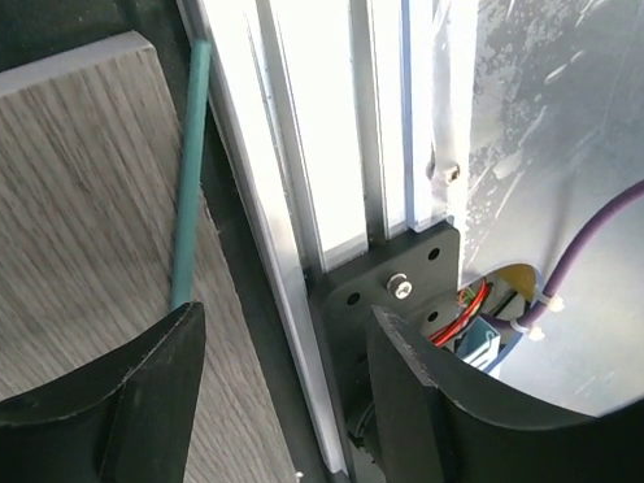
The difference in camera distance, point (640, 34) minus point (90, 178), is 0.086m.
